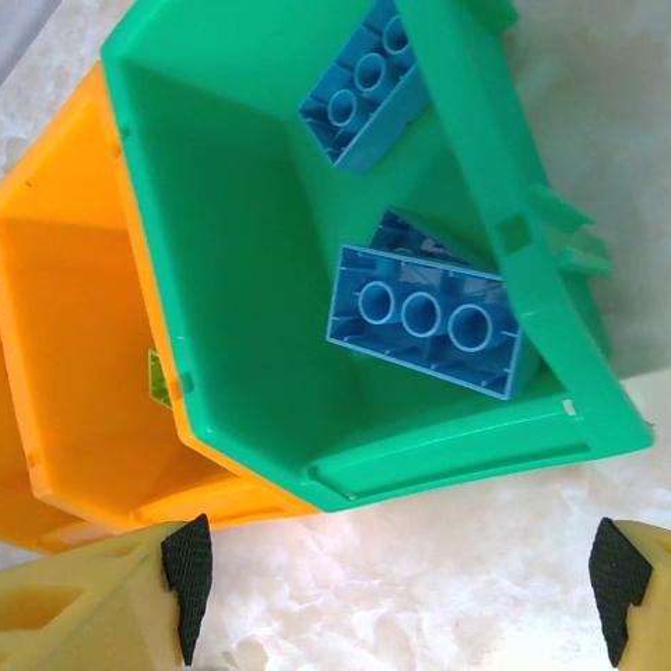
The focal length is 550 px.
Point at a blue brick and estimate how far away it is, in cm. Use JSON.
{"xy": [369, 97], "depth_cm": 19.7}
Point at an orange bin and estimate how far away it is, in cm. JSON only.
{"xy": [108, 457], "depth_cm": 25.9}
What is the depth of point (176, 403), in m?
0.180
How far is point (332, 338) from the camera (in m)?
0.175
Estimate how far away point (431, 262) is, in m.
0.154
